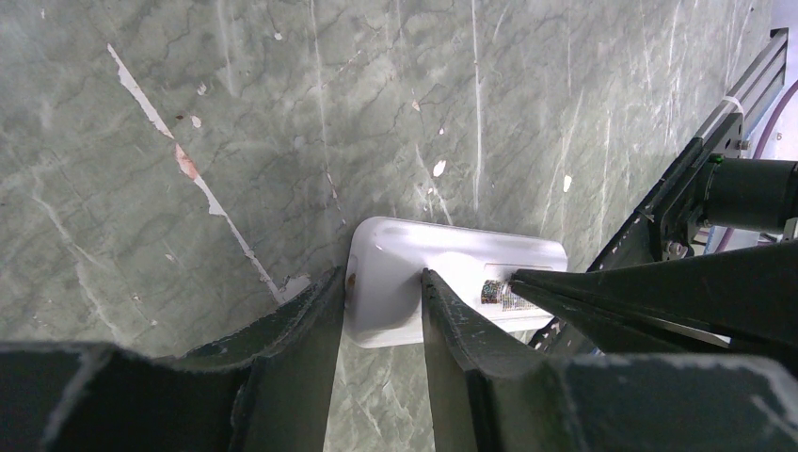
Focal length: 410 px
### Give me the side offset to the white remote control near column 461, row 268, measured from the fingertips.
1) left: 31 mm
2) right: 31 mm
2

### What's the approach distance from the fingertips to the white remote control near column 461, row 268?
10 mm.

